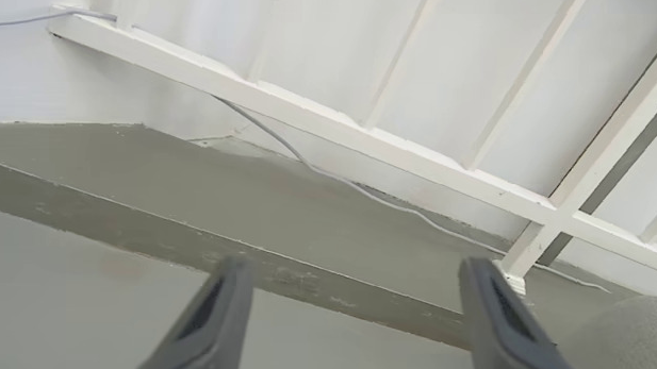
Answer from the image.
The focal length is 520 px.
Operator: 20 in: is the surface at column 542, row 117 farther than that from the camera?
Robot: yes
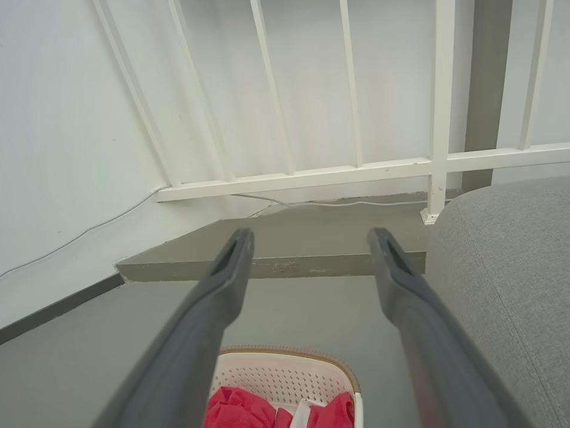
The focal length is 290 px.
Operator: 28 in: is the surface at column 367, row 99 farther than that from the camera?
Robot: yes
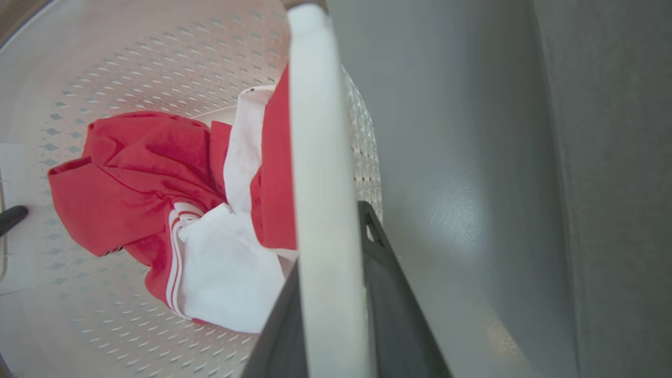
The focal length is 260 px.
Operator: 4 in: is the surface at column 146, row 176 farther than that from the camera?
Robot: yes
